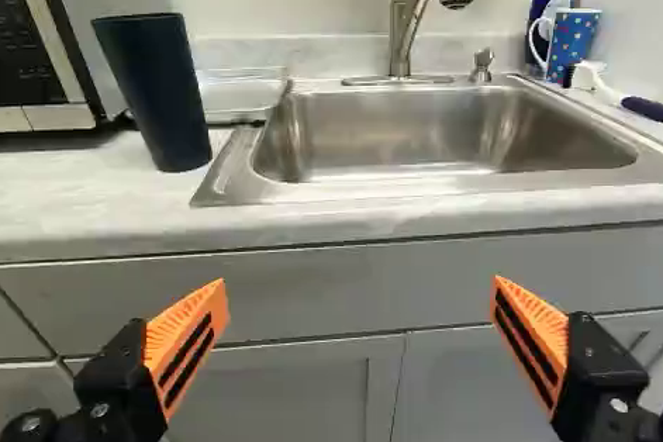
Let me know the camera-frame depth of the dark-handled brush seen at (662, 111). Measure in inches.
Estimated at 21.0 inches.
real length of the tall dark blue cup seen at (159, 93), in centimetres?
I make the tall dark blue cup seen at (159, 93) about 17.0 centimetres.
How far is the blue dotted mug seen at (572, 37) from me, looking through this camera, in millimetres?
Estimated at 690 millimetres.
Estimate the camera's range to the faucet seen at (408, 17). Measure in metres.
0.653 metres, roughly.
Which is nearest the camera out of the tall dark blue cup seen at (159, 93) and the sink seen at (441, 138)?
The tall dark blue cup is nearer the lens.
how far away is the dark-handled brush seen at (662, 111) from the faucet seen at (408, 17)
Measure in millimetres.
About 465 millimetres apart.
